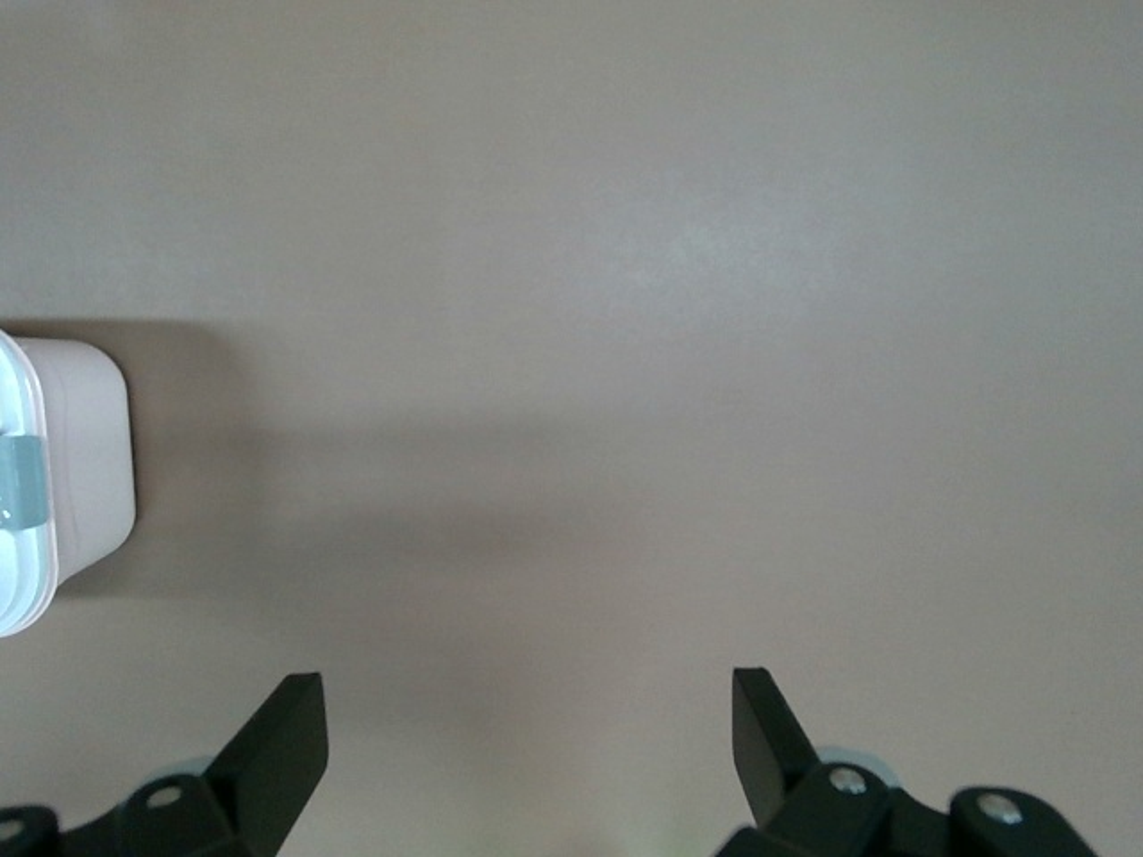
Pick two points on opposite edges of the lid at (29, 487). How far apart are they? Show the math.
Actual size ≈ 19.2 cm
Edges: (29, 361), (29, 624)
Apparent size = 624 − 361 = 263 px
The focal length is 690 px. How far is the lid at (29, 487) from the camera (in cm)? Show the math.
Depth = focal length × actual size / apparent size = 690 × 19.2 / 263 = 50.4 cm
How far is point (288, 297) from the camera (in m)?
0.601
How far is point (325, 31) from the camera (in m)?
0.565
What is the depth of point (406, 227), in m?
0.588
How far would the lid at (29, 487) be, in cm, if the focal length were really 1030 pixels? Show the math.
Depth = focal length × actual size / apparent size = 1030 × 19.2 / 263 = 75.2 cm
